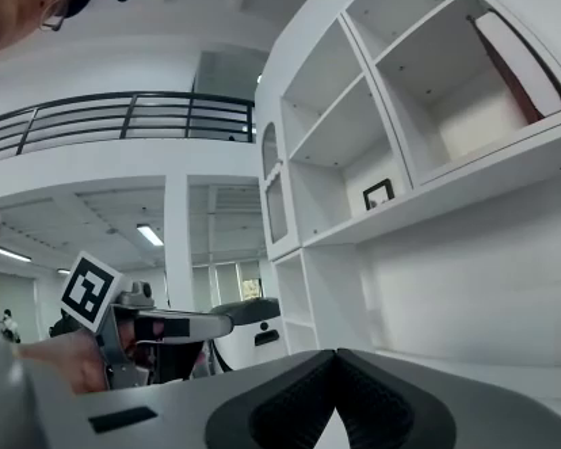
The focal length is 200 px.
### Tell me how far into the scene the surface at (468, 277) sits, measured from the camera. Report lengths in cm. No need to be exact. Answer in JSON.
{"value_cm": 38}

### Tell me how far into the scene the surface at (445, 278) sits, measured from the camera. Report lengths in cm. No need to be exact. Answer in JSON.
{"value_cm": 44}

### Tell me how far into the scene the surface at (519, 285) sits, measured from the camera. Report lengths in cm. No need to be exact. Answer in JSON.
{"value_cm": 25}

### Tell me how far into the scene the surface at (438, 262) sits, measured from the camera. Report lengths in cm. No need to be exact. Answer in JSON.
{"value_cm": 47}

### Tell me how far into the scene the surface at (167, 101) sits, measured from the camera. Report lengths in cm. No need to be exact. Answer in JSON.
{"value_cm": 259}

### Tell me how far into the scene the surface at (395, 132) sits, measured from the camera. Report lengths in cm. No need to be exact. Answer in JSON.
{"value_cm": 33}

